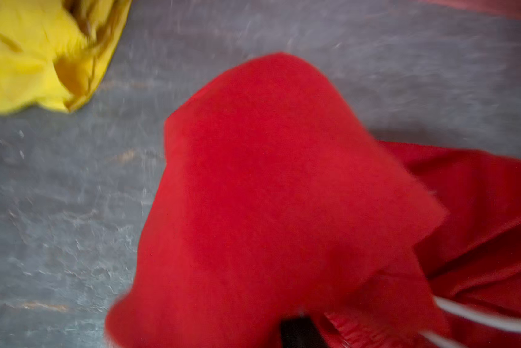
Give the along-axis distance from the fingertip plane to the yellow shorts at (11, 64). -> 0.259 m
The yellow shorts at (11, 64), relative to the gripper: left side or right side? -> left
